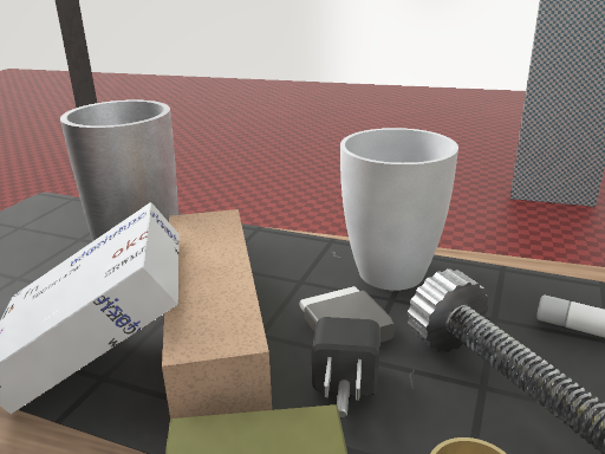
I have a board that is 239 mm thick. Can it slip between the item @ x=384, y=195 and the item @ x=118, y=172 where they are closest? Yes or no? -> no
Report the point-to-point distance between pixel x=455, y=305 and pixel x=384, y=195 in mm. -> 66
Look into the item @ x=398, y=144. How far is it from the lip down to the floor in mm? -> 77
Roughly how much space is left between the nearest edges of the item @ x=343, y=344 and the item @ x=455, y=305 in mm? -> 21
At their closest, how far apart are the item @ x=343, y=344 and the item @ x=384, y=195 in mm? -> 60
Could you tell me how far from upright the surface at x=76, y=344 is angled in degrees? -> 0
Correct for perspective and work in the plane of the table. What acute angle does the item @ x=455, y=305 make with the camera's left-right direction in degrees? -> 63
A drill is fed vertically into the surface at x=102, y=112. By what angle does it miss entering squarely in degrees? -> 89
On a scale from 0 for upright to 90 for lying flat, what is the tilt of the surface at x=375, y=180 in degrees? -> 1
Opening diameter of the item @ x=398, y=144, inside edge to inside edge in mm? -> 59
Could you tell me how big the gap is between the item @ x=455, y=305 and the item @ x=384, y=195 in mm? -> 33
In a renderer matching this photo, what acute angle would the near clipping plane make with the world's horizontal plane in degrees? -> 64
